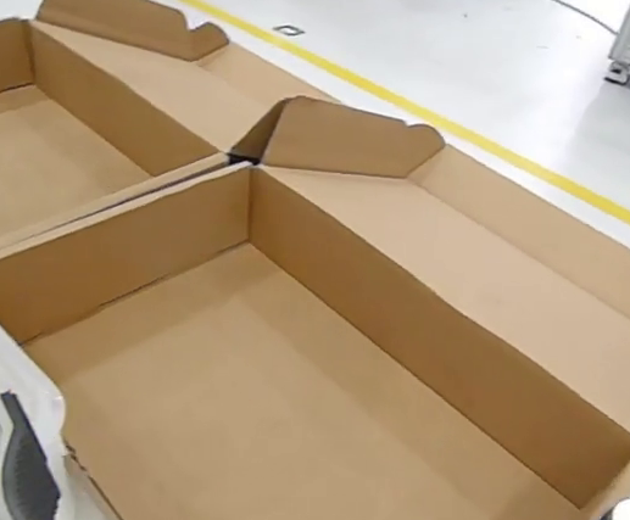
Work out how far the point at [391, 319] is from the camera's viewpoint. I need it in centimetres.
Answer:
39.4 cm
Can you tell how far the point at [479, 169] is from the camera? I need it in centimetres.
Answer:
60.1 cm
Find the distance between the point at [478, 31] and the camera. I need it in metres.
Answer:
3.257 m
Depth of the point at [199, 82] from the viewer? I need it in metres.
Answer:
0.666 m
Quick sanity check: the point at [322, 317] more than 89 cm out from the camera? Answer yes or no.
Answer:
No
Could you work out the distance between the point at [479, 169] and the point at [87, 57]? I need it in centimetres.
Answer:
38.2 cm
